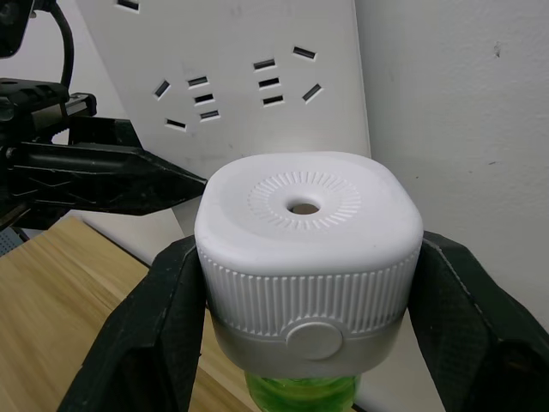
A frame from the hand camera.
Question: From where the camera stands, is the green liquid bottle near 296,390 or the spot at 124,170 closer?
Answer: green liquid bottle near 296,390

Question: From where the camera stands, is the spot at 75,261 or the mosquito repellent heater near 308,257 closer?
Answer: mosquito repellent heater near 308,257

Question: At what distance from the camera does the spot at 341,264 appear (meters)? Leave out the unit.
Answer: 0.069

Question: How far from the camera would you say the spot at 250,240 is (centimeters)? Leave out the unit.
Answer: 7.2

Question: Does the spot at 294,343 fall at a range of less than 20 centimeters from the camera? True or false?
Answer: true

